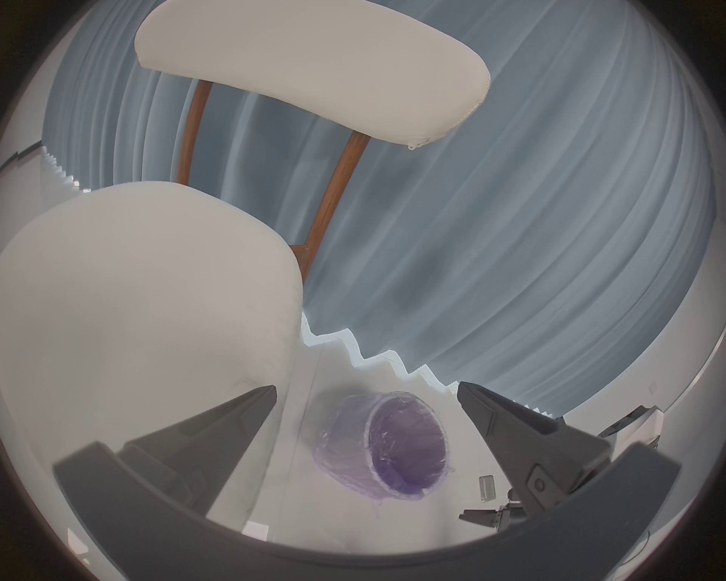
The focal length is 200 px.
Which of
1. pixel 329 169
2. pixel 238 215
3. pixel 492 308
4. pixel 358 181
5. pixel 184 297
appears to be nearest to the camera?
pixel 184 297

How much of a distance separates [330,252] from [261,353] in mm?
451

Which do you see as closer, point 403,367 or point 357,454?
point 357,454

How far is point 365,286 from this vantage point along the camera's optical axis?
0.57 meters

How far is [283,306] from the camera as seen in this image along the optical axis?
186mm

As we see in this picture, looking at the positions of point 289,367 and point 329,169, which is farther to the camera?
point 329,169

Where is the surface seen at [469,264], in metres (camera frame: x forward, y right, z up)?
(0.446, 0.262, 0.067)

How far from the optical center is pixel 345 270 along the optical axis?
51.3 cm

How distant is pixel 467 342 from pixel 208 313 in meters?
0.82

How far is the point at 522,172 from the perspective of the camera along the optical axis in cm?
32.2

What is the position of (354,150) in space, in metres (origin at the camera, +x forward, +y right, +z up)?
(0.245, -0.011, 0.202)

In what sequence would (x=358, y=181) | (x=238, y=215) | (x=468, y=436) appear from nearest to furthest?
1. (x=238, y=215)
2. (x=358, y=181)
3. (x=468, y=436)

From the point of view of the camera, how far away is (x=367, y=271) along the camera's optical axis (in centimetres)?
51.0

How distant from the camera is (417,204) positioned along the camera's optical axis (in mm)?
405

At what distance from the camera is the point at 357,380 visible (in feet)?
2.16

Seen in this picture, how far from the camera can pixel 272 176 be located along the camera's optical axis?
40.9 cm

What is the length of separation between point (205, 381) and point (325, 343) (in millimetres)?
617

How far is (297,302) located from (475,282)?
566mm

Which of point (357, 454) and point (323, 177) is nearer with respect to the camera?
point (357, 454)

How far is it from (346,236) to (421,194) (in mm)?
223

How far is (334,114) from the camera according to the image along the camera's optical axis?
0.651 feet

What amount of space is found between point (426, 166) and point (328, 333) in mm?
627

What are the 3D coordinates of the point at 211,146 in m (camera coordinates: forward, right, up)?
(0.325, -0.360, 0.343)
